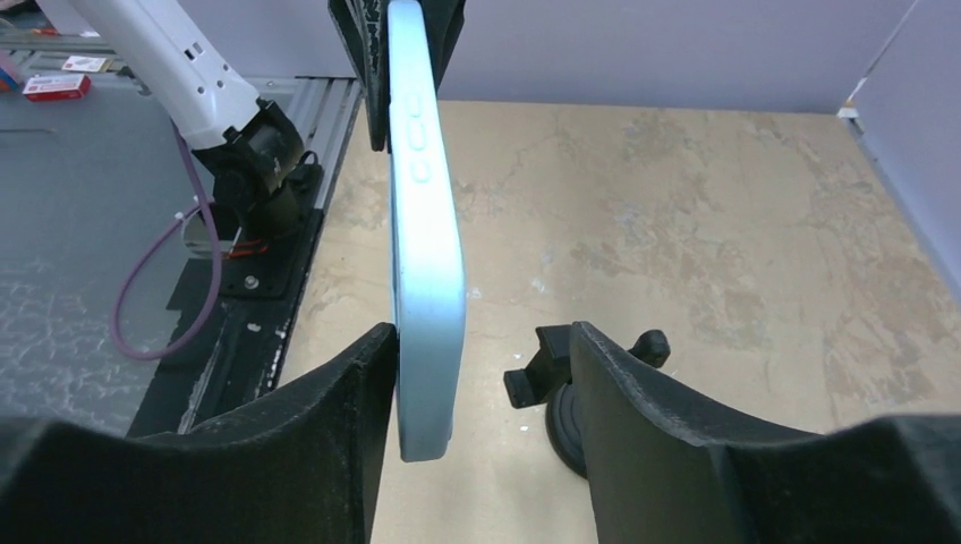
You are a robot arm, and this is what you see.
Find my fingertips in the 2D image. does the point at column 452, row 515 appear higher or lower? lower
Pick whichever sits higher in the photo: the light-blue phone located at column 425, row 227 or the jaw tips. the light-blue phone located at column 425, row 227
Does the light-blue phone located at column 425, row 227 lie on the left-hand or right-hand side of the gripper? left
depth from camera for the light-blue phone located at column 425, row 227 95 mm
